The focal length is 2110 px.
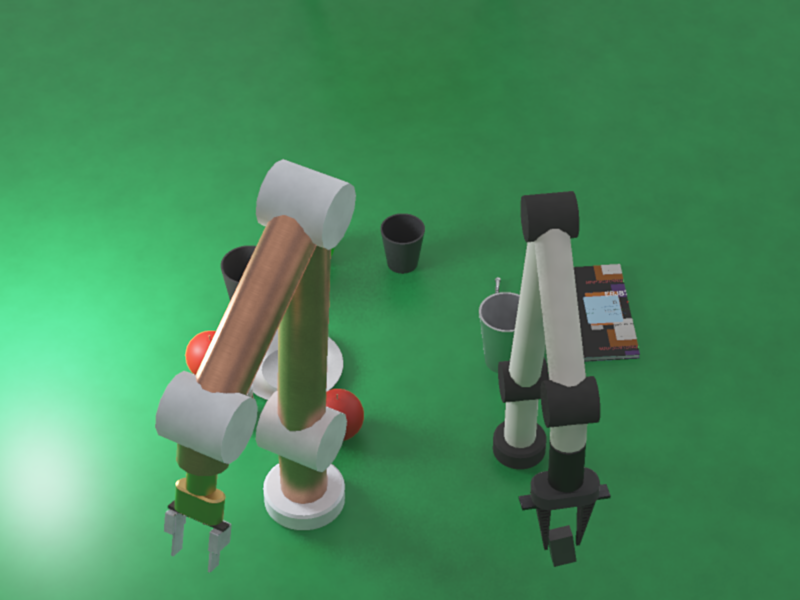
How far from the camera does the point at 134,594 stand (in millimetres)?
3101

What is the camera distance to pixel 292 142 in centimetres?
380.0

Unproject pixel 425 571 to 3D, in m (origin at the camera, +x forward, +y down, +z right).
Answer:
(3.132, 0.403, 0.038)

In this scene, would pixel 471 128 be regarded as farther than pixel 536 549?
Yes

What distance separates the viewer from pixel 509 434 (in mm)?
3243

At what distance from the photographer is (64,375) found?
11.168ft

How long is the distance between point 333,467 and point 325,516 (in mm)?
88

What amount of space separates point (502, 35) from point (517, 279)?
0.654 metres

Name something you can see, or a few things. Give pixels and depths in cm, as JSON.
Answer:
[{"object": "block", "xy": [561, 546], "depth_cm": 295.3}]

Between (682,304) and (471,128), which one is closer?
(682,304)

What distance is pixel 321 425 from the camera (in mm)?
3056

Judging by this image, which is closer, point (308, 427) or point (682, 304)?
point (308, 427)

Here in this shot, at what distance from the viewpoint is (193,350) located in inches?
132.06

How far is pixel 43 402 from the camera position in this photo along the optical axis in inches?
132.42

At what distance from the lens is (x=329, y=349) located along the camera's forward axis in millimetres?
3428

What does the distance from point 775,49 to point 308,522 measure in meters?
1.428

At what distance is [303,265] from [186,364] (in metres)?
0.671

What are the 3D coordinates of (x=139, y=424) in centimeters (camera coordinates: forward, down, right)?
(333.2, 19.7, -41.1)
